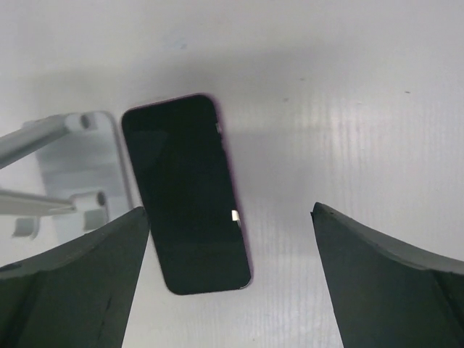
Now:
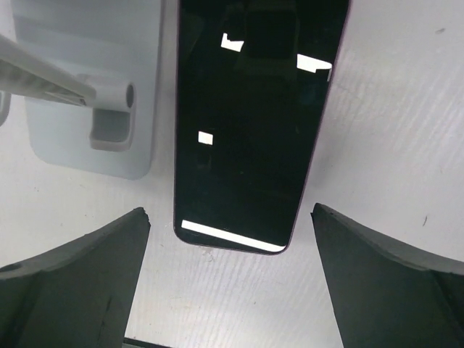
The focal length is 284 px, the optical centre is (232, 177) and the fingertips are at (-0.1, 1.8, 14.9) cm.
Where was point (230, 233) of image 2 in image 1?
[208, 278]
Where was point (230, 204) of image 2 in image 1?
[198, 254]
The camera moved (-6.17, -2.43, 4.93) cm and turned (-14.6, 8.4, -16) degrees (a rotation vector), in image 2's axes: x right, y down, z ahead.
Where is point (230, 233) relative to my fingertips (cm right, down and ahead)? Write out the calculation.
In image 1: (208, 278)
Lens distortion: small
With the camera's turn undone = (208, 278) rotated by (14.6, -8.4, 16) degrees = (151, 188)
Parallax in x = 151 − 230 = -79 px
Pixels from centre = 151 − 232 = -81 px
Depth = (focal length × move right − pixels from centre × move ahead) / parallax = (284 × (-6.17) − (-81) × 4.93) / (-79) = (-1752.28 − (-399.33)) / (-79) = -1352.95 / (-79) = 17.1 cm
Right of the camera = (x − centre x) × depth / focal length = (230 − 232) × 17.1 / 284 = -0.1 cm
Down from the camera = (y − centre y) × depth / focal length = (233 − 177) × 17.1 / 284 = 3.4 cm
Offset = (right, down, depth) − fingertips = (-0.1, 3.4, 17.1) − (-0.1, 1.8, 14.9) = (0.0, 1.6, 2.2) cm
Between the fingers? no
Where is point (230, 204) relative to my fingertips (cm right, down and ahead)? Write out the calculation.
In image 1: (198, 254)
Lens distortion: small
With the camera's turn undone = (198, 254) rotated by (14.6, -8.4, 16) degrees = (147, 164)
Parallax in x = 147 − 230 = -83 px
Pixels from centre = 147 − 232 = -85 px
Depth = (focal length × move right − pixels from centre × move ahead) / parallax = (284 × (-6.17) − (-85) × 4.93) / (-83) = (-1752.28 − (-419.05)) / (-83) = -1333.23 / (-83) = 16.1 cm
Right of the camera = (x − centre x) × depth / focal length = (230 − 232) × 16.1 / 284 = -0.1 cm
Down from the camera = (y − centre y) × depth / focal length = (204 − 177) × 16.1 / 284 = 1.5 cm
Offset = (right, down, depth) − fingertips = (-0.1, 1.5, 16.1) − (-0.1, 1.8, 14.9) = (0.0, -0.3, 1.2) cm
Between the fingers? maybe
